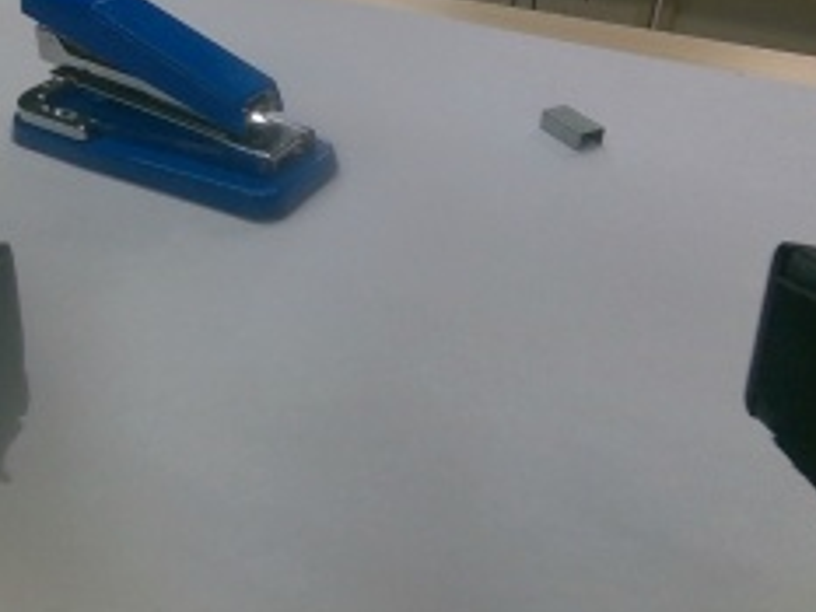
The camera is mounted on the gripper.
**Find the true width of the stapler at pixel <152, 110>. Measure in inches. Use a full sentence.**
The physical width of the stapler at pixel <152, 110> comes out to 2.3 in.

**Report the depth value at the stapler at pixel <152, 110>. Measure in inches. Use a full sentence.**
The depth of the stapler at pixel <152, 110> is 11.2 in.

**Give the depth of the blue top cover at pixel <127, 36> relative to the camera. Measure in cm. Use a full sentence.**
The estimated depth of the blue top cover at pixel <127, 36> from the camera is 27.4 cm.

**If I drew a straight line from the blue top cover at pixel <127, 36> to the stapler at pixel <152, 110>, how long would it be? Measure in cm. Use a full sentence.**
Going straight from the blue top cover at pixel <127, 36> to the stapler at pixel <152, 110> covers 2.8 cm.

